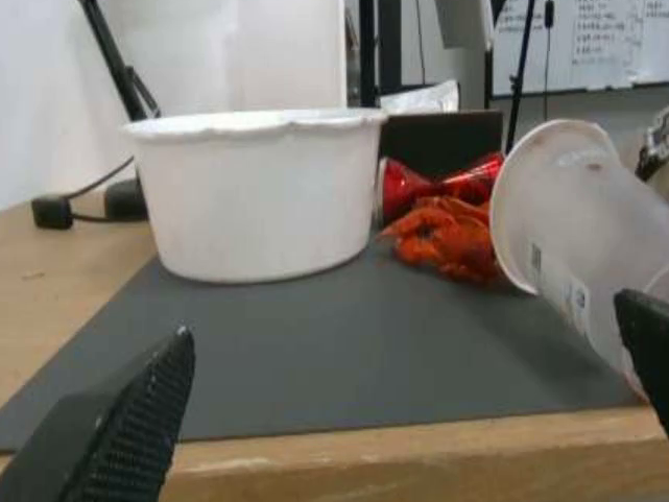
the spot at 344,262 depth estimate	43.2 cm.
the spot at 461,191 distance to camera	49.9 cm.
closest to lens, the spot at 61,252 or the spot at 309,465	The spot at 309,465.
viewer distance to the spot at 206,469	20.9 cm.
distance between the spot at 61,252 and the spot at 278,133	30.7 cm.
